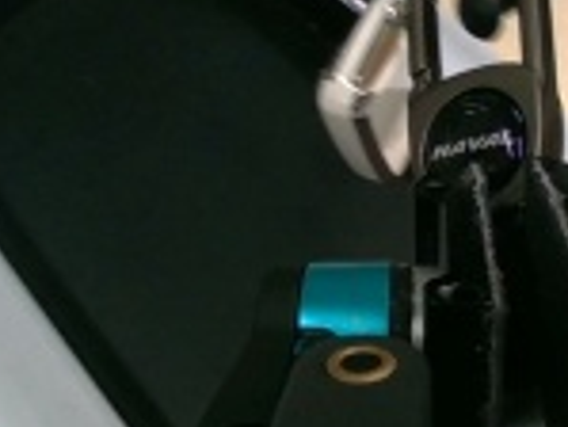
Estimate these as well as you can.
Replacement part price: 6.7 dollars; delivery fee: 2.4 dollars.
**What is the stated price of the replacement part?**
The replacement part is priced at 6.7 dollars.

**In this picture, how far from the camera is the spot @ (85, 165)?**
Judging by eye, the spot @ (85, 165) is 33.5 cm from the camera.

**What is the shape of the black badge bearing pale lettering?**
The badge is round.

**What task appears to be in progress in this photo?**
Unclear; no distinct task is visible

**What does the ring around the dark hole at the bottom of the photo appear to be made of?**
Brass-coloured metal

